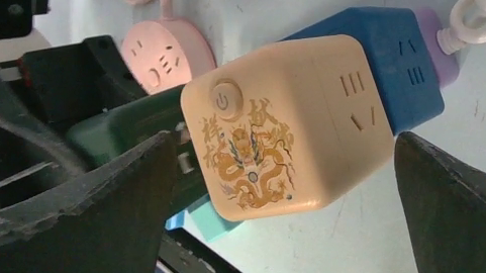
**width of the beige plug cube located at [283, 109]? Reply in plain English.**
About 7.4 centimeters across.

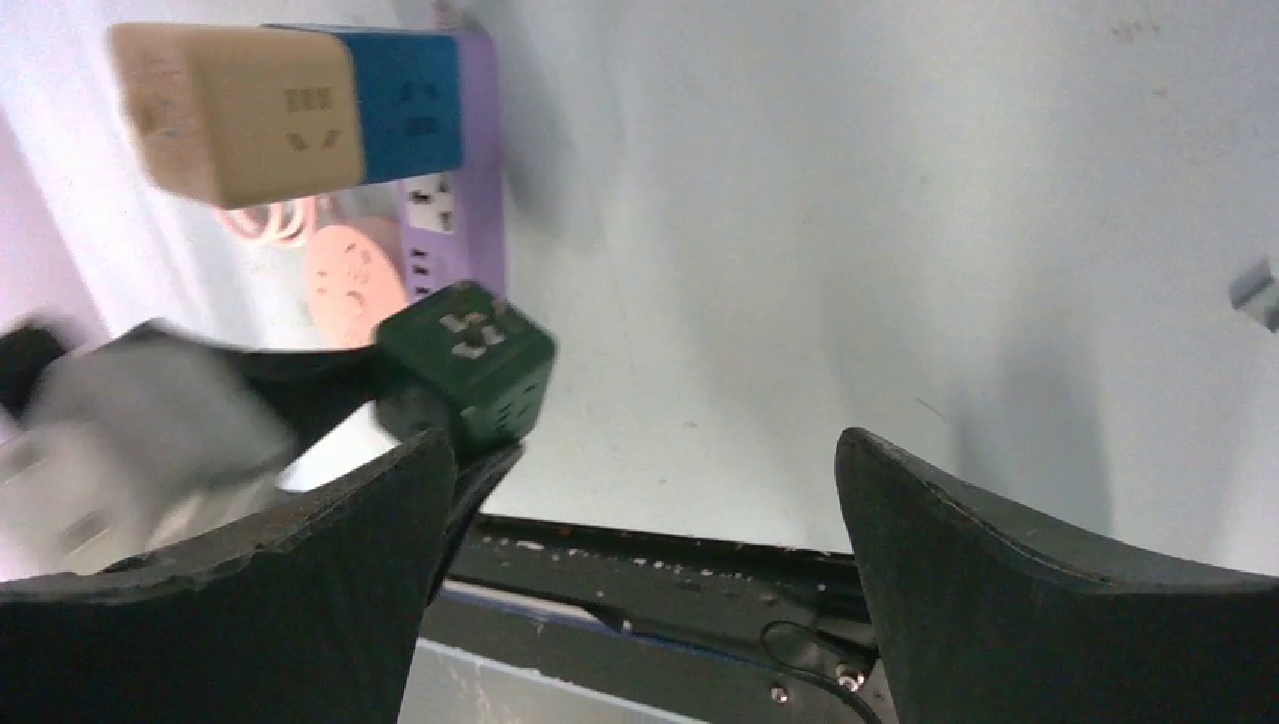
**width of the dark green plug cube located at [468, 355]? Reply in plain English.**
About 7.0 centimeters across.

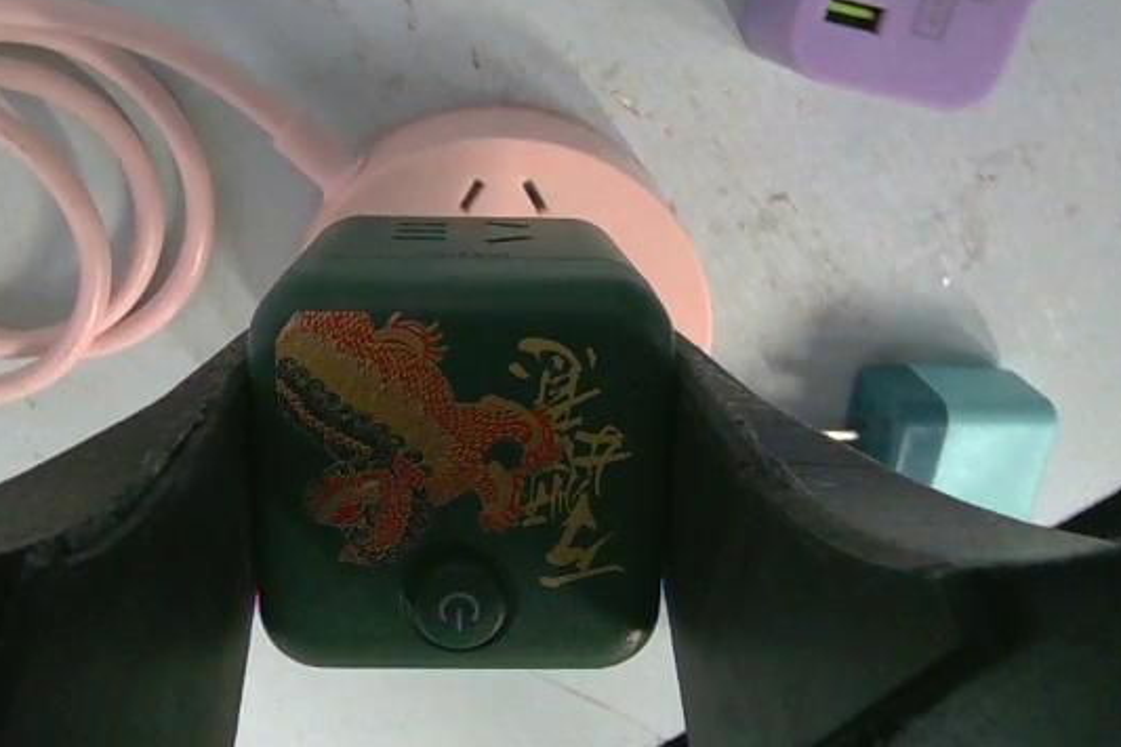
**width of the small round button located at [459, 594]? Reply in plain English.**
About 1.3 centimeters across.

